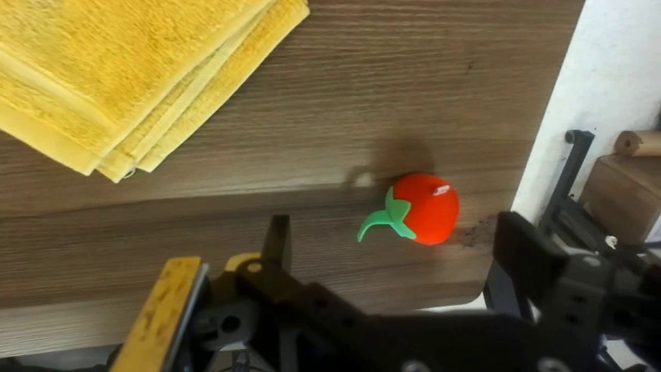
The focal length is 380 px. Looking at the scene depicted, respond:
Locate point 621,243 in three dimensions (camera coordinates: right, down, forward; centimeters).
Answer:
(100.1, 19.5, 130.6)

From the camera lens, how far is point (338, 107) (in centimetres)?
26.1

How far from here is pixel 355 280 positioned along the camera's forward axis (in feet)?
1.176

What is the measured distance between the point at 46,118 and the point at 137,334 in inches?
8.02

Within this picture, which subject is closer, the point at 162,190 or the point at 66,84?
the point at 66,84

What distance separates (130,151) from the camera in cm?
24.6

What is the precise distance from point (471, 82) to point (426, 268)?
0.592ft

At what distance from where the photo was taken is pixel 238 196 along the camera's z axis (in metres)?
0.289

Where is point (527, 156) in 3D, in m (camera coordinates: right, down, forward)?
(0.157, -0.024, 0.303)

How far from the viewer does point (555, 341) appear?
7.5cm

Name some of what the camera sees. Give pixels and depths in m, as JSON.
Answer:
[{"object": "red toy tomato", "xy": [428, 209], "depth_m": 0.273}]

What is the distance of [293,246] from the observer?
1.063ft

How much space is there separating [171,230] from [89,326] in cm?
13.9

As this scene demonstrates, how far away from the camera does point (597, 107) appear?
1.269 metres

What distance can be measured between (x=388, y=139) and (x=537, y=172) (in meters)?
1.334

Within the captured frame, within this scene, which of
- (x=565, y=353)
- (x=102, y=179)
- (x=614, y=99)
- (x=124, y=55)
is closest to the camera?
(x=565, y=353)

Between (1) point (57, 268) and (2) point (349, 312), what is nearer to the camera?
(2) point (349, 312)

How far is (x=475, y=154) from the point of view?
0.969 feet
